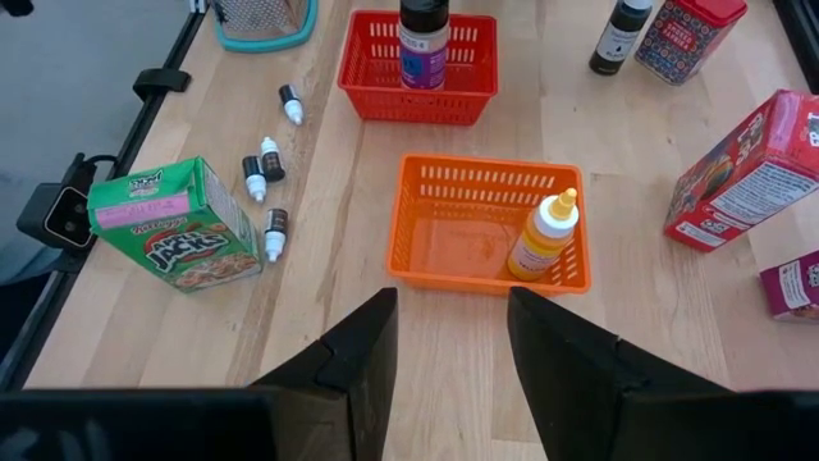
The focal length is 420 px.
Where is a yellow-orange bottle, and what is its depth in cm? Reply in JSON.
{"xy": [547, 232], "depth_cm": 28.7}
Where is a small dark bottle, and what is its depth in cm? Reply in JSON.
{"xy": [621, 36], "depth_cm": 42.4}
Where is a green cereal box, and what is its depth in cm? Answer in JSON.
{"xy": [166, 213], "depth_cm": 26.3}
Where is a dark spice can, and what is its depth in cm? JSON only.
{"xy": [692, 24], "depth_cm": 41.3}
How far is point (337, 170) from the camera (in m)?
0.42
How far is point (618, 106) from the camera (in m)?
0.45
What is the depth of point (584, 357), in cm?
6.8
